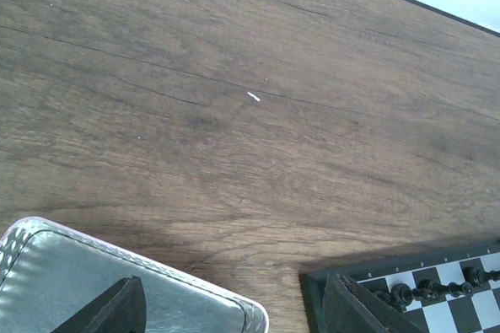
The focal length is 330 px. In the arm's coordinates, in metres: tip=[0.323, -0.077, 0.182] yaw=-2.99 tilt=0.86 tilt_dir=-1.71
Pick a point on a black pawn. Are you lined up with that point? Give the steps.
Black pawn: pixel (476, 276)
Where the gripper would land if lowered vertically: (165, 303)
Offset right in the picture ≈ 0.299 m
Offset up in the picture ≈ 0.022 m
Picture right, in the arm's axes = (cos(yaw), sin(yaw)) = (cos(-2.99), sin(-2.99)) = (-0.989, -0.151)
Picture up, in the arm's axes = (-sin(yaw), cos(yaw)) = (0.151, -0.989)
Move = offset right × picture right + offset up × picture up = 0.299 × (-0.989, -0.151) + 0.022 × (0.151, -0.989) = (-0.292, -0.067) m
New position = tip + move = (0.323, -0.077) + (-0.292, -0.067) = (0.031, -0.144) m
Distance to move = √((-0.292)² + (-0.067)²) = 0.300 m
Lined up (within 0.02 m)? 0.300 ≥ 0.02, so no
